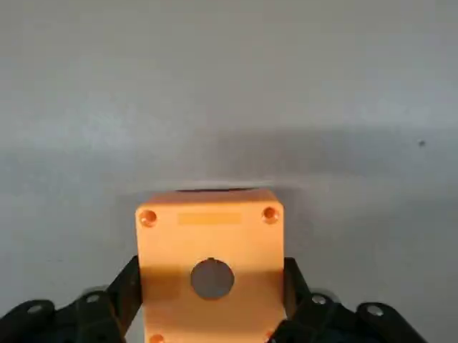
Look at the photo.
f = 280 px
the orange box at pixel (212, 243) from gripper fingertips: 3 cm.
